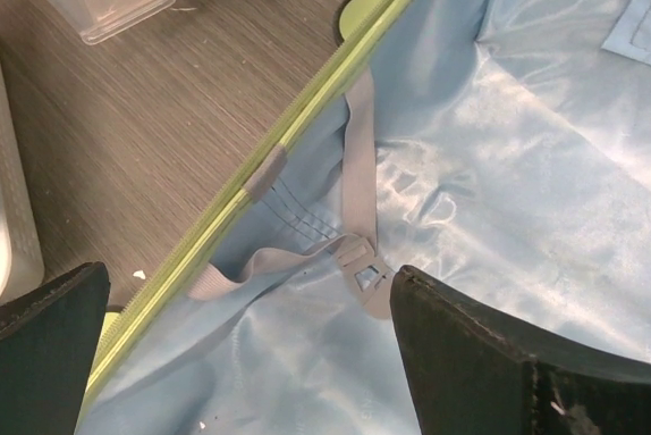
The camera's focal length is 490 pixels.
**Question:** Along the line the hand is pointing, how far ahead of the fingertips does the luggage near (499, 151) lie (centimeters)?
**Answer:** 17.6

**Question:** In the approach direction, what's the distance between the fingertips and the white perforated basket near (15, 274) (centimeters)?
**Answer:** 9.2

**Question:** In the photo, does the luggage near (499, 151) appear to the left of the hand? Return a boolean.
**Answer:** False

